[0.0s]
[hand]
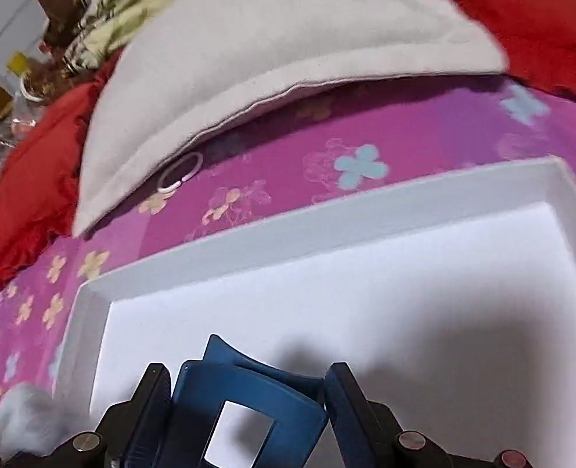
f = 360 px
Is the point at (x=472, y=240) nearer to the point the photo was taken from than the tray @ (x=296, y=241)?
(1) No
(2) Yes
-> 2
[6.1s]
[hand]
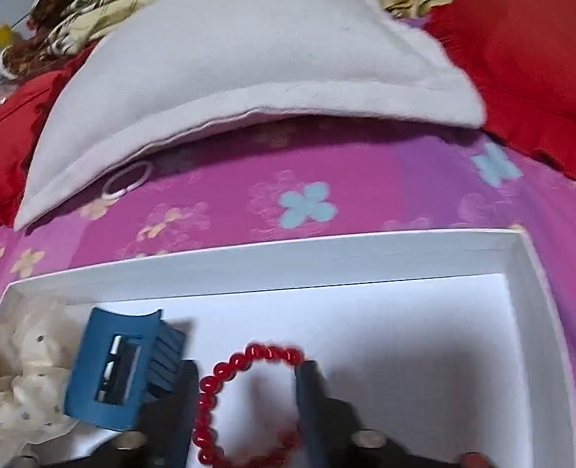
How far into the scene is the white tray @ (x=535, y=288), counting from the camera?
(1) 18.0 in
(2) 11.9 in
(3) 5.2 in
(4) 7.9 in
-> 3
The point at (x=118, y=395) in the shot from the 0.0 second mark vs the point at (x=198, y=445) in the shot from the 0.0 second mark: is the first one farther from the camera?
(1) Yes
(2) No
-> 1
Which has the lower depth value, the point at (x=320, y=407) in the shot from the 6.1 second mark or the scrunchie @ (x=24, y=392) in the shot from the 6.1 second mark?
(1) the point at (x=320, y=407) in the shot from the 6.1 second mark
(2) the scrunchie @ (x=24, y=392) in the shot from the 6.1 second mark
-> 1
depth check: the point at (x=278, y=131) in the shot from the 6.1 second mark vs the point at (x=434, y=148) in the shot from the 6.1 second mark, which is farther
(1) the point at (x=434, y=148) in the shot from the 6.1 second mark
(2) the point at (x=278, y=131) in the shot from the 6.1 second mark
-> 2
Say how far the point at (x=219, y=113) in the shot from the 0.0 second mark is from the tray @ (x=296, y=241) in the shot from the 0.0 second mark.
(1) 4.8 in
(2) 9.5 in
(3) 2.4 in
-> 1
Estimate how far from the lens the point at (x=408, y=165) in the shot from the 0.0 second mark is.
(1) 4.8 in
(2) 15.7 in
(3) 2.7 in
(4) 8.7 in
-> 4
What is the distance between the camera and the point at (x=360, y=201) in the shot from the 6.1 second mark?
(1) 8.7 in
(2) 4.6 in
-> 1
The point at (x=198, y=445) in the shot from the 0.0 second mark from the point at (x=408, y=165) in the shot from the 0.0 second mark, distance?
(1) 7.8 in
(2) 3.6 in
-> 1
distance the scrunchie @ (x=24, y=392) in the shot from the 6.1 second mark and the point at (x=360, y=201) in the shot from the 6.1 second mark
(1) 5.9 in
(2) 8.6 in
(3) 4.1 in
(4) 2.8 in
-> 2
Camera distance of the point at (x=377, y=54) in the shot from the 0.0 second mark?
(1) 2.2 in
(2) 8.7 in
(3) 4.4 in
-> 2
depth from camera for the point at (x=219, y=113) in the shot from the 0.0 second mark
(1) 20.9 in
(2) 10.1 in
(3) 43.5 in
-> 2
